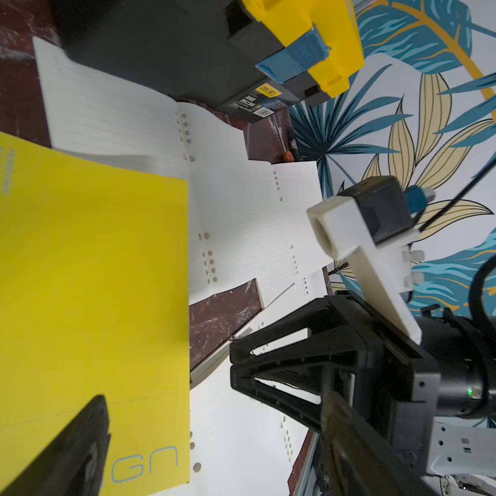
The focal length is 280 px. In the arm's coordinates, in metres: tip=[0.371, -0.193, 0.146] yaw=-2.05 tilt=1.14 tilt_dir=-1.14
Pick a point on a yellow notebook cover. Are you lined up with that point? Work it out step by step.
Yellow notebook cover: at (54, 226)
Going straight down, the gripper lands at: (46, 381)
Error right in the picture ≈ -0.013 m, after correcting for the viewing angle (in raw pixels, the point is right of the landing spot)
Error up in the picture ≈ 0.088 m
Picture right, in the arm's axes = (cos(yaw), sin(yaw)) = (cos(-2.05), sin(-2.05)) = (-0.461, -0.887)
Picture up, in the arm's axes = (-sin(yaw), cos(yaw)) = (0.887, -0.461)
Move = error right · picture right + error up · picture up = -0.013 · (-0.461, -0.887) + 0.088 · (0.887, -0.461) = (0.084, -0.029) m
Goal = tip + move = (0.371, -0.193) + (0.084, -0.029) = (0.455, -0.222) m
Length of the move = √(0.084² + (-0.029)²) = 0.089 m
Lined up (within 0.02 m)? 0.089 ≥ 0.02, so no
